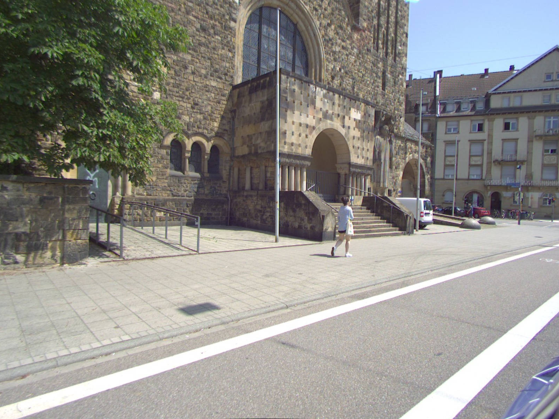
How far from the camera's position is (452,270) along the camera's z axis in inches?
335

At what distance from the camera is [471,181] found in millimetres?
55529

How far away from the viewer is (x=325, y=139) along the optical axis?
20.3 m

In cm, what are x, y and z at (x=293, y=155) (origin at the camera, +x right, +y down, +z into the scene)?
(63, -229, 1537)

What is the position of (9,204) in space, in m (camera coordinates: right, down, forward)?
(-5.01, -0.08, 6.24)

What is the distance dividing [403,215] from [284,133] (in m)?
7.41

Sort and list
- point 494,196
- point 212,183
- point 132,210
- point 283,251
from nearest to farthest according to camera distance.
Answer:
1. point 283,251
2. point 132,210
3. point 212,183
4. point 494,196

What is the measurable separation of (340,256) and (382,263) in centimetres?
115

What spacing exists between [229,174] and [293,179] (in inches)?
142

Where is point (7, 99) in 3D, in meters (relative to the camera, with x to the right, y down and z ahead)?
(-4.61, -1.79, 5.66)

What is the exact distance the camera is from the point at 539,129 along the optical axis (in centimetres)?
5172

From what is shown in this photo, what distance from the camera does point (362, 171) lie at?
19.0 m

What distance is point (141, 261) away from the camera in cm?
772

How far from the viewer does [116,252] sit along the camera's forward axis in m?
8.43

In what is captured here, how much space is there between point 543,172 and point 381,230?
49.6m

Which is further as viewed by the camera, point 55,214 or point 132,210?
point 132,210

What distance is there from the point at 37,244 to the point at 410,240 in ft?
42.0

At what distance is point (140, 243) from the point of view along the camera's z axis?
9.70 metres

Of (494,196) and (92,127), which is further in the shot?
(494,196)

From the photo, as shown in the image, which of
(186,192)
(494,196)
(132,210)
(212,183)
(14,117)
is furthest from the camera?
(494,196)

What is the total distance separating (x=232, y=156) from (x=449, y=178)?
4935 cm

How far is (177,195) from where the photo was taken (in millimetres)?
15529

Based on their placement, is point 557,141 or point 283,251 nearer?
point 283,251
